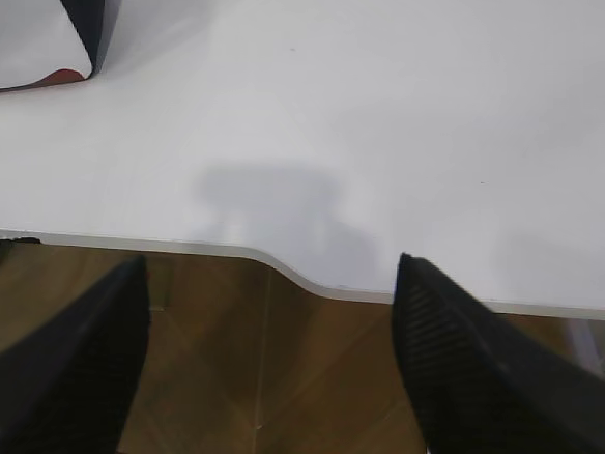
lateral correction for the bag seen at (x=23, y=16)	left 0.17 m
the bag seen at (x=23, y=16) approach-axis distance ahead of gripper	0.29 m
